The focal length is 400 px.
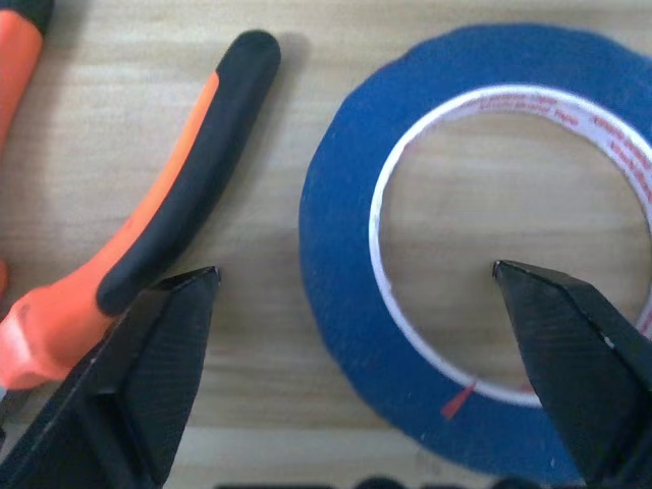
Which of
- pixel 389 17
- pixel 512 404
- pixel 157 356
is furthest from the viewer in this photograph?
pixel 389 17

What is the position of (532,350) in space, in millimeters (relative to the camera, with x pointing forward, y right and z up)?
(84, 44, -22)

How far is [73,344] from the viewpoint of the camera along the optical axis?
3.49 inches

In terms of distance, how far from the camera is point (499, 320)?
0.343 ft

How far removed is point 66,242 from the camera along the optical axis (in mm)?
106

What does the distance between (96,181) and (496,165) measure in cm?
11.1

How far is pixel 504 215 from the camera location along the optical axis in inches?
4.34

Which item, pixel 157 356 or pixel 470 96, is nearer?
pixel 157 356

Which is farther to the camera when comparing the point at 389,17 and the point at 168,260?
the point at 389,17

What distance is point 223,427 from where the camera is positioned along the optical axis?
0.329 feet

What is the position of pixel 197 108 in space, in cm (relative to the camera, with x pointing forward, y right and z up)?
(10.2, -3.2, 3.5)

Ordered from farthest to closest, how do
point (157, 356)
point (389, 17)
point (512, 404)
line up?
1. point (389, 17)
2. point (512, 404)
3. point (157, 356)

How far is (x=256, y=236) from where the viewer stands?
10.7 centimetres

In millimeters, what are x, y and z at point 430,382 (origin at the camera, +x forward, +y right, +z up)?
(97, 27, -34)

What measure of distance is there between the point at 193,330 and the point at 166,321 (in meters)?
0.01

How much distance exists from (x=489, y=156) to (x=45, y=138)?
12.5 cm

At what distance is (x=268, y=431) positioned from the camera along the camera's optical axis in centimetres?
10.0

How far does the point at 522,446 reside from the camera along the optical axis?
9.5 cm

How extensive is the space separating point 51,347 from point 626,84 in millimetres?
159

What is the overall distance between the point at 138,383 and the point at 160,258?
40 millimetres

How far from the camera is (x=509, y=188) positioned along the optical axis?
0.365ft

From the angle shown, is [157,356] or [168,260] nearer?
[157,356]

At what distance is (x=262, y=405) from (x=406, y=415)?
36 millimetres
